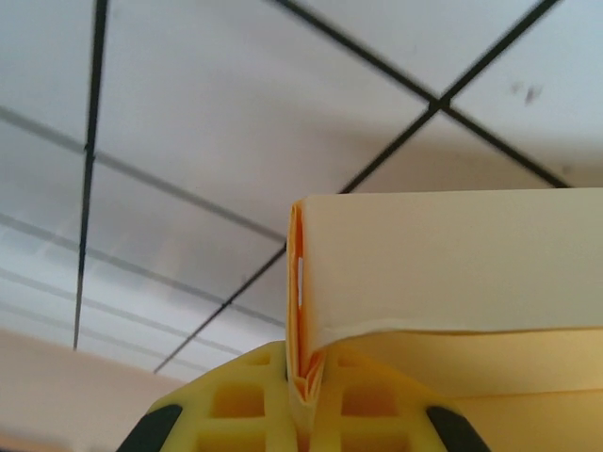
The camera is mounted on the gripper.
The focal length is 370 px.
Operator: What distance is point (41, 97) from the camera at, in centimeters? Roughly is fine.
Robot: about 14 centimeters
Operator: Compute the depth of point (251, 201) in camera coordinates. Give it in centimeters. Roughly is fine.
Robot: about 17 centimeters
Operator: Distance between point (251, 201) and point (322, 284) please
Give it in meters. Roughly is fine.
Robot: about 0.11 meters
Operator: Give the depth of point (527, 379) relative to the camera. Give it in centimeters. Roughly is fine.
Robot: about 13 centimeters
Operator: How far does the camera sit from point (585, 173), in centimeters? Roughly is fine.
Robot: about 13 centimeters
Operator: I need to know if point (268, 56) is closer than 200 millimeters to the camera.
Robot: yes
